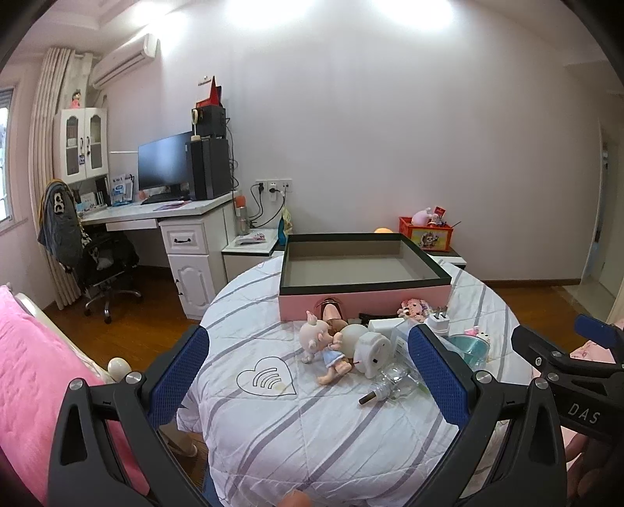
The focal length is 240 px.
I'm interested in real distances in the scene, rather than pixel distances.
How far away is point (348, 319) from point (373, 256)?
0.799 feet

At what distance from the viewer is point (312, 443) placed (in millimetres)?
175

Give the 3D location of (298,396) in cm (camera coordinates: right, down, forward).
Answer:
(-0.8, 15.1, 22.8)

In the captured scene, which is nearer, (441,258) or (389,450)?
(389,450)

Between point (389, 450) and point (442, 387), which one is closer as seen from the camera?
point (442, 387)

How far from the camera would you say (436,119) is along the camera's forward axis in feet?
4.121

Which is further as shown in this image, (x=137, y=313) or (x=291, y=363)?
(x=137, y=313)

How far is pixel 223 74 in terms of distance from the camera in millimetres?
1272

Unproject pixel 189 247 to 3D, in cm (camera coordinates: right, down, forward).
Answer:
(-63.6, -4.8, 120.2)

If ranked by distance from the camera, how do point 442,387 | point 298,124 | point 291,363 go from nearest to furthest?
point 442,387 → point 291,363 → point 298,124

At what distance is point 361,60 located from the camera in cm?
116.3

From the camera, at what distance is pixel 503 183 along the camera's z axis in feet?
4.335

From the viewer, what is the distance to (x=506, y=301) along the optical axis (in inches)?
56.46

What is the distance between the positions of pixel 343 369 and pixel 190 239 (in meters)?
1.168

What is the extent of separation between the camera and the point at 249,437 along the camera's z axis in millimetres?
181

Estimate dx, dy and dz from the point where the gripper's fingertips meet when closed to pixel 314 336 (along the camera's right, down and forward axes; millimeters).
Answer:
(9, 56, 132)

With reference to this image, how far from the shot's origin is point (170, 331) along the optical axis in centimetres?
130.0

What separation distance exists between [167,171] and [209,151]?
50.2 cm

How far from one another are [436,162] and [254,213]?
4.327ft

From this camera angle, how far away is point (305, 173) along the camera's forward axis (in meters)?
1.514

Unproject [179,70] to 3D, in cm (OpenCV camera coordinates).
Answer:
(-99.9, -146.3, 125.6)

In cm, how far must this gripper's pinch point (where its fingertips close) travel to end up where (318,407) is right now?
14.8

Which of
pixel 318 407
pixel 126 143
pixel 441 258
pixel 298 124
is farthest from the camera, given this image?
pixel 126 143

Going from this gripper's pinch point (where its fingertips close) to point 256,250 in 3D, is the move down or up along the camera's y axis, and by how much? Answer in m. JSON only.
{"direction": "up", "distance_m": 0.067}

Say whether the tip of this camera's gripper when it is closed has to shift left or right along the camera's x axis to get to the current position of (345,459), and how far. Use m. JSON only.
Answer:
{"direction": "right", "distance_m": 0.035}

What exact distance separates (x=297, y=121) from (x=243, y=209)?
2.234ft

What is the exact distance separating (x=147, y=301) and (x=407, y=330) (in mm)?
1926
